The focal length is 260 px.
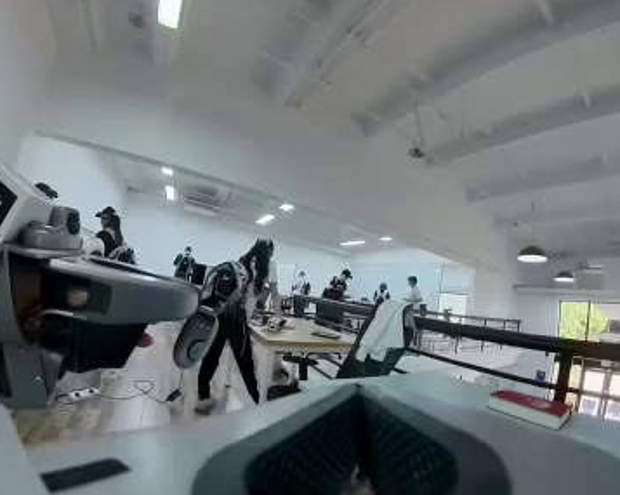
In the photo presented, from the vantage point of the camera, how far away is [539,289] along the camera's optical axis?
4791 millimetres

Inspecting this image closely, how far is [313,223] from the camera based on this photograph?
236.65 inches

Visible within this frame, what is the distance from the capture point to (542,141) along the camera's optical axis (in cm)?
287.4

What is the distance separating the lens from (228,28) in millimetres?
2370

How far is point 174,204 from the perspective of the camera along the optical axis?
19.468 ft

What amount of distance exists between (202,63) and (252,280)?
2.804 meters

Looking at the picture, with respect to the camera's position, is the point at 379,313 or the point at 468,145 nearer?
the point at 379,313

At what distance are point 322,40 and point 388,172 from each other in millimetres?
2282

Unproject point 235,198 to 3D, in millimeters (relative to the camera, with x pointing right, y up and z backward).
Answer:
(-1760, 1132, -6199)

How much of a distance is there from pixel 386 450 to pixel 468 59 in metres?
3.411

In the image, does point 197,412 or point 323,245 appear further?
point 323,245

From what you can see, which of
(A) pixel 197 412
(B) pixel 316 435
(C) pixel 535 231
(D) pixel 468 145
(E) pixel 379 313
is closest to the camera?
(B) pixel 316 435

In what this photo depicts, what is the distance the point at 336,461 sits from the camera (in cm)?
8.4

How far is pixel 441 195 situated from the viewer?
14.840 feet

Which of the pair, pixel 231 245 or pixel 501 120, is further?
pixel 231 245

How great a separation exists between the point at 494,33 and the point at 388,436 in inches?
128.63

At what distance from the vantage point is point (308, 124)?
139.27 inches

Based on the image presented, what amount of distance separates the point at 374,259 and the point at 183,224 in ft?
14.493

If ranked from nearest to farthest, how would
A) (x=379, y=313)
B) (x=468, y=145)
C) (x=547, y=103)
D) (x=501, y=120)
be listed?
(x=379, y=313) < (x=547, y=103) < (x=501, y=120) < (x=468, y=145)

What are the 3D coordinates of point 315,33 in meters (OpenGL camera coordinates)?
(-0.040, 2.164, -2.287)

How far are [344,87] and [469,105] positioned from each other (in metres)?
1.696

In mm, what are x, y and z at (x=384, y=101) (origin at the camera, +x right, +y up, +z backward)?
(931, 1979, -3179)

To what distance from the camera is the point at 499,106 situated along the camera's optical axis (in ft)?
8.899
